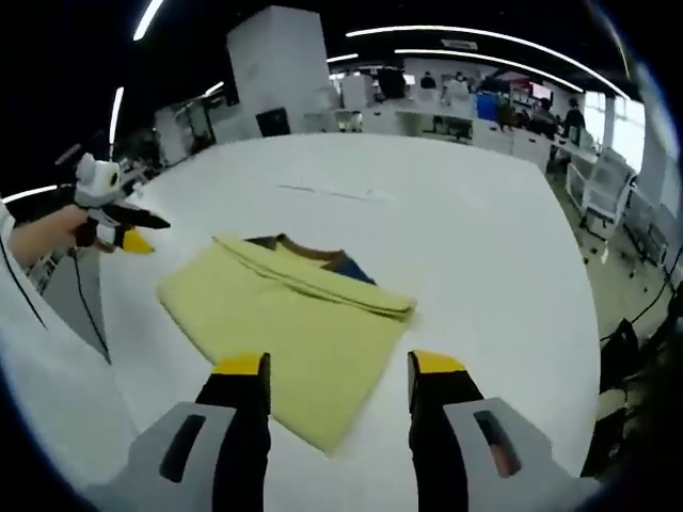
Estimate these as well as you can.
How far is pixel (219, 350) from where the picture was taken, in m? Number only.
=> 0.228
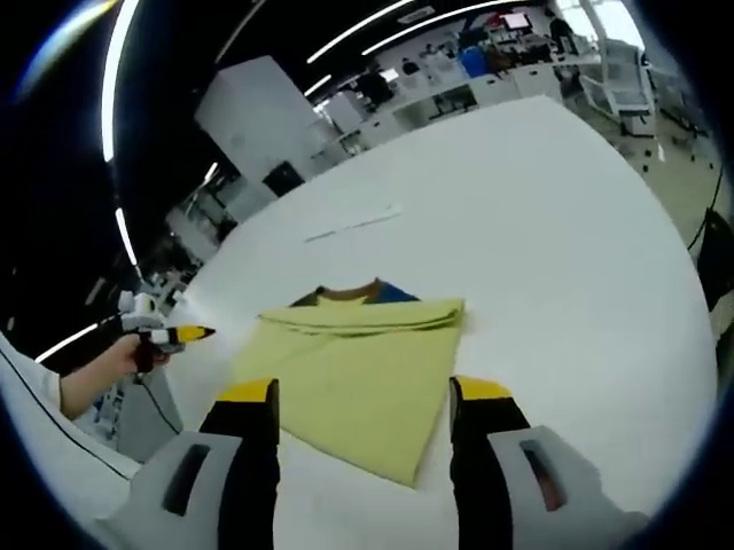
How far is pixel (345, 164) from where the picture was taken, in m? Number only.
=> 1.041
